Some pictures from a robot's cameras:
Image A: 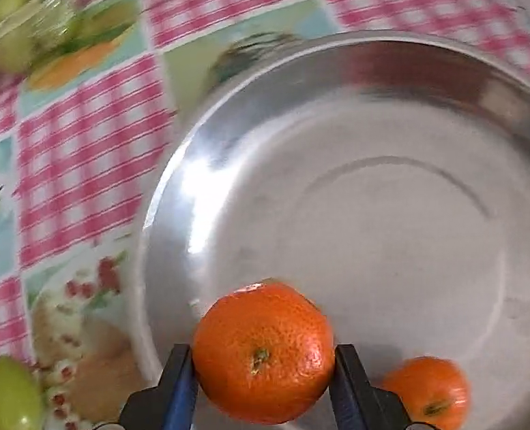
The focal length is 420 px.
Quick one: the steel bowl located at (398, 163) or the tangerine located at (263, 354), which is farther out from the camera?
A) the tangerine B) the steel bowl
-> B) the steel bowl
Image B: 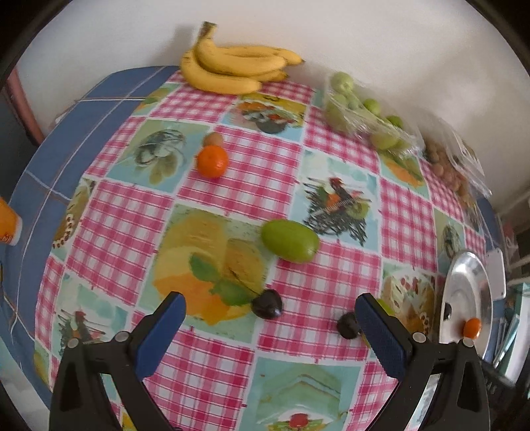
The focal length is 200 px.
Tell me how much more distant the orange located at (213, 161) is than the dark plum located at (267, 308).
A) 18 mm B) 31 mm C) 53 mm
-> B) 31 mm
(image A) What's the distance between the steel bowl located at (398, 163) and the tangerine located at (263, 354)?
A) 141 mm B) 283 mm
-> A) 141 mm
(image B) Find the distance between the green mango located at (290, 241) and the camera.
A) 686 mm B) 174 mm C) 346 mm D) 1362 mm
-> B) 174 mm
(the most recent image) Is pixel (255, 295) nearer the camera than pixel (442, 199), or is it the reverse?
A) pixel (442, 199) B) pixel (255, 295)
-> B) pixel (255, 295)
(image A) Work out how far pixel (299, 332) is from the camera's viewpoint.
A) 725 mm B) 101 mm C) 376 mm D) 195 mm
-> B) 101 mm
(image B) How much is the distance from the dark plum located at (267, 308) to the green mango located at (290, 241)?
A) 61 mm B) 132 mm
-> A) 61 mm
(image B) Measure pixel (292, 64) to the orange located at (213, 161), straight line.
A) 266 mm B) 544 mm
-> A) 266 mm
